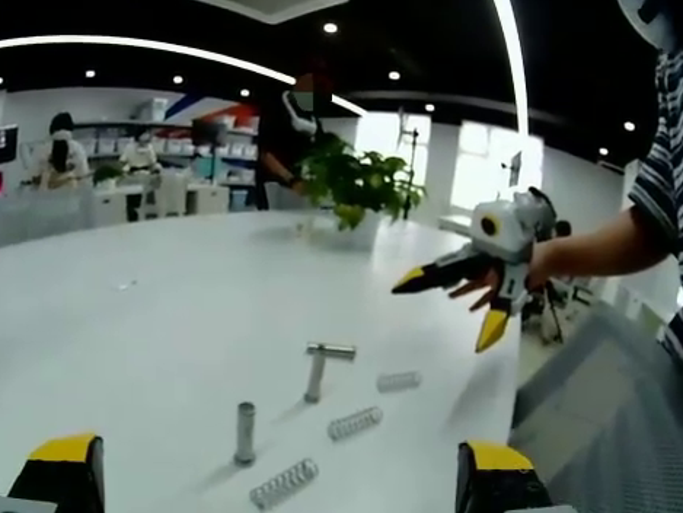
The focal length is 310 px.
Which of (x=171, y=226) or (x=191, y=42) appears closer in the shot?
(x=171, y=226)

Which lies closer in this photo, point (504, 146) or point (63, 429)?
point (63, 429)

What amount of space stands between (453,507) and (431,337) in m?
0.291

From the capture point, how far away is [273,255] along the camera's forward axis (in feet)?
2.434

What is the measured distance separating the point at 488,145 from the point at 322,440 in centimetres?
533.0

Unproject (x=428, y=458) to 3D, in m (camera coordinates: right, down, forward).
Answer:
(0.084, 0.169, 0.220)

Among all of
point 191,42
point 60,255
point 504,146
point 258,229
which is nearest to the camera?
point 60,255

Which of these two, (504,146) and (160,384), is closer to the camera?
(160,384)

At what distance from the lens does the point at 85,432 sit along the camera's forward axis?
0.155 m

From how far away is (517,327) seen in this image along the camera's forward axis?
0.555 meters

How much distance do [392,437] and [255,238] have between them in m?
0.760

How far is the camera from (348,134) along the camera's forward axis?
5.700m

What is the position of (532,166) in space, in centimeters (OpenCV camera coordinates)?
(293.2, -143.7, 391.4)

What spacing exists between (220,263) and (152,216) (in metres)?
2.379

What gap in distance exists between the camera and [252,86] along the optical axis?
502.8 centimetres

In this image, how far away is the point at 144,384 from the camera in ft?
0.776

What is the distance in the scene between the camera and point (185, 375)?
0.874 ft

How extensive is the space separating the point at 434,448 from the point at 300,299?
33.6 centimetres

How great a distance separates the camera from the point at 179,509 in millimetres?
129

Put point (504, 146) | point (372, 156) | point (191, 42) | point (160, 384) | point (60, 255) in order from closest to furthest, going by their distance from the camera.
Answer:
point (160, 384), point (60, 255), point (372, 156), point (191, 42), point (504, 146)

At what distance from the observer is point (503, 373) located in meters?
0.375

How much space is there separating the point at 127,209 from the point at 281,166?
1.818m

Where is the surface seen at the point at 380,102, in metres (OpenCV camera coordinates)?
(0.835, -2.910, 5.320)
